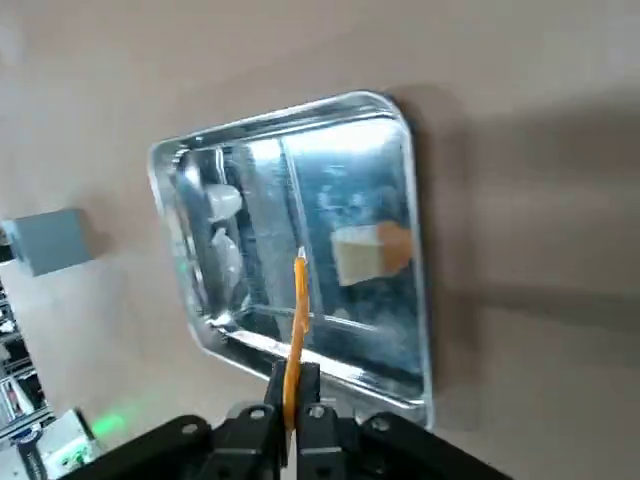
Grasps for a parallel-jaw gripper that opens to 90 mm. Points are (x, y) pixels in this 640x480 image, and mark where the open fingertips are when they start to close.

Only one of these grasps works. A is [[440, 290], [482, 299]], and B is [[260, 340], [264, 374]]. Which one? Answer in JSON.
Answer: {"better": "B", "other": "misses"}

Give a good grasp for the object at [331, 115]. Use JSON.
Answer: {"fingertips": [[248, 104], [256, 149]]}

